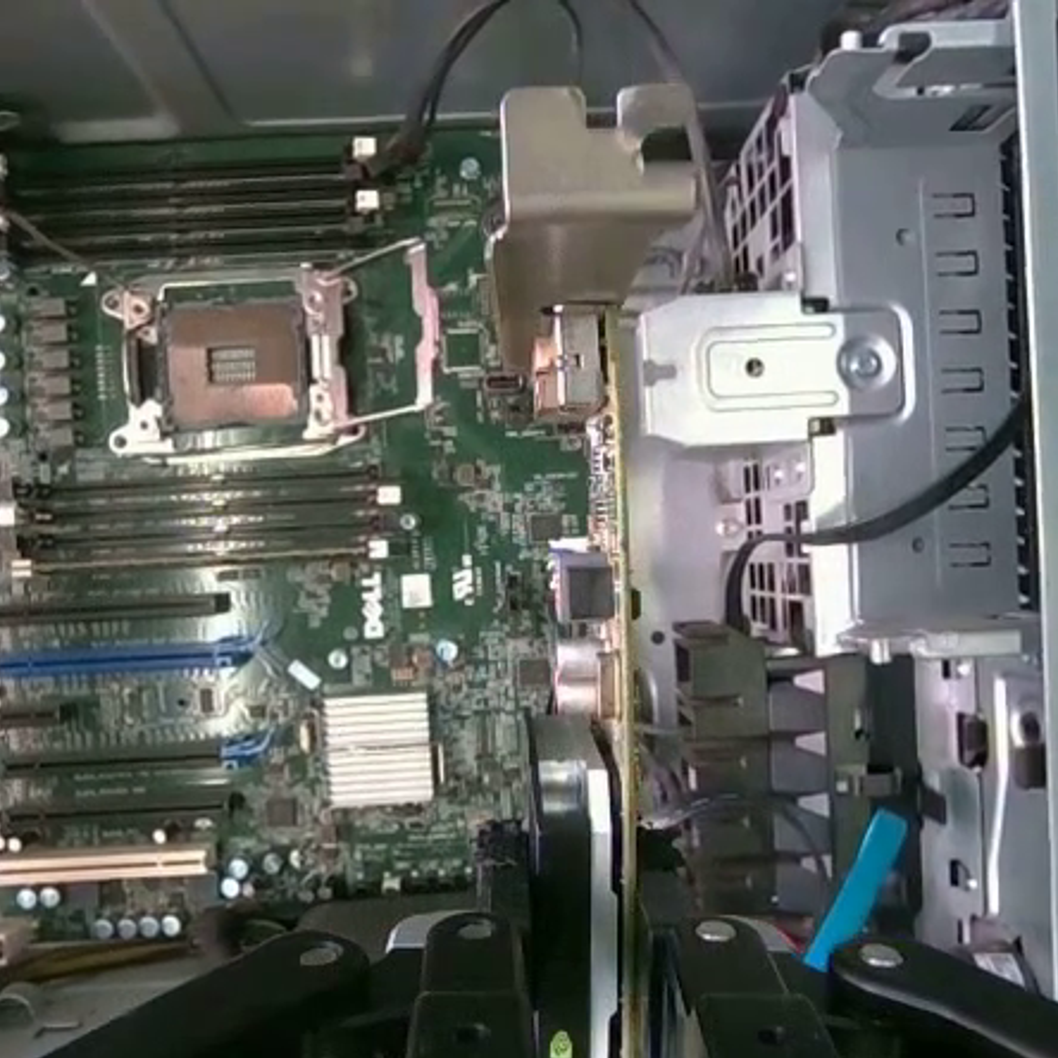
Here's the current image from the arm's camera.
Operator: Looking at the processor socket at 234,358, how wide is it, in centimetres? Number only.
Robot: 5.5
